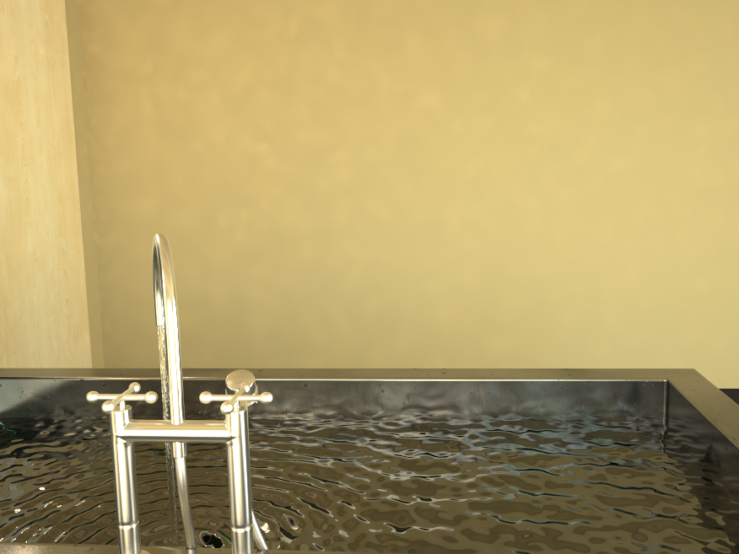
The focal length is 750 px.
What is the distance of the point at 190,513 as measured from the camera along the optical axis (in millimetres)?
1068

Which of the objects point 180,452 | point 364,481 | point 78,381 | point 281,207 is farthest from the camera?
point 281,207

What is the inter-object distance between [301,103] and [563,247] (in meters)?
1.69

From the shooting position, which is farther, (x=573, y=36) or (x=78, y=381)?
(x=573, y=36)

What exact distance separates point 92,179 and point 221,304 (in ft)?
3.52

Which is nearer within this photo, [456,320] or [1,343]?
[1,343]

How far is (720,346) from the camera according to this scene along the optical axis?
4207 millimetres

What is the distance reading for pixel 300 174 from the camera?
4.29 meters

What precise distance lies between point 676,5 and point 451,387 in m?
3.02

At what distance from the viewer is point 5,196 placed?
3536 millimetres

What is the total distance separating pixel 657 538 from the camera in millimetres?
1334

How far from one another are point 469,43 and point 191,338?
92.8 inches

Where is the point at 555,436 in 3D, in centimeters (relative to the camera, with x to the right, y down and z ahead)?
(45, 38, 182)

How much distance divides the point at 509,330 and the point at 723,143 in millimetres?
1536

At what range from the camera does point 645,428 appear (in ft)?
6.10

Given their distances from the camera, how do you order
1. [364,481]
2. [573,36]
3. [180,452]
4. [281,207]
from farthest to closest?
1. [281,207]
2. [573,36]
3. [364,481]
4. [180,452]

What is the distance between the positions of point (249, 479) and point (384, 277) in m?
3.33

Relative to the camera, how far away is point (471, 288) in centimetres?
430

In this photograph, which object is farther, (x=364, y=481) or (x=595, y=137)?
(x=595, y=137)

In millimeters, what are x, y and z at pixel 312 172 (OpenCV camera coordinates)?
(-328, -602, 4285)

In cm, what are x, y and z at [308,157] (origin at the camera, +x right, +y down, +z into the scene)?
(-35, -69, 427)

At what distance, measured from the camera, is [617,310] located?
423 centimetres

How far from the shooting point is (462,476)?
1.61 m
